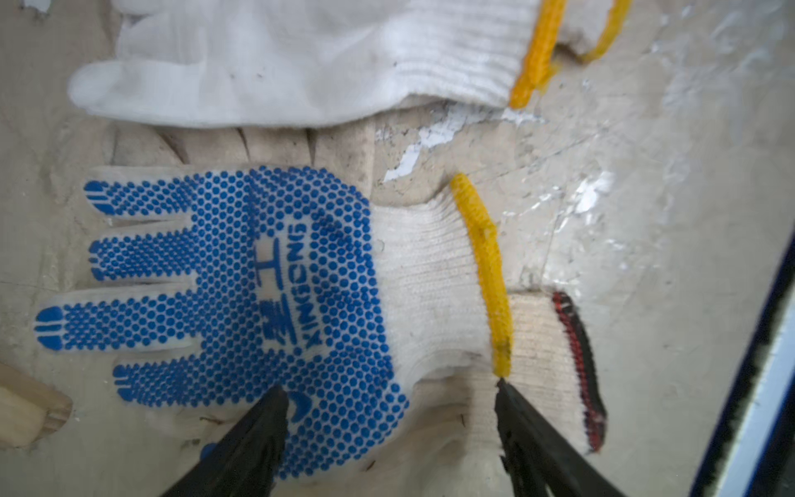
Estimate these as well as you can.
Prompt: Turn the photo upside down with a half-turn. Is the dark-trimmed glove located at (537, 344) then to the right or left of the blue-dotted glove located at (258, 301)?
Response: Left.

Prompt: If you cut the picture in two and binned the half with the blue-dotted glove located at (258, 301), which half, left or right, did you bin?
Response: Left.

